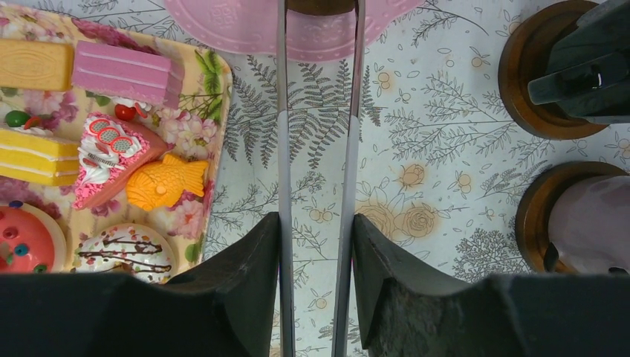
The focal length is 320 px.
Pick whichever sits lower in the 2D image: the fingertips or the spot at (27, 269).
the spot at (27, 269)
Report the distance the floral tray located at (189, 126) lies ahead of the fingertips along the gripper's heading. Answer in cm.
11.5 cm
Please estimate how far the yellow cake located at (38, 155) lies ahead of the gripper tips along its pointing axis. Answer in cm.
7.5 cm
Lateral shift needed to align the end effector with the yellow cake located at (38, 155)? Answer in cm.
19.5 cm left
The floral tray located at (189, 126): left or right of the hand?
left
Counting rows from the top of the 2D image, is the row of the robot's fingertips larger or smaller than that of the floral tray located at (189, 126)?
larger
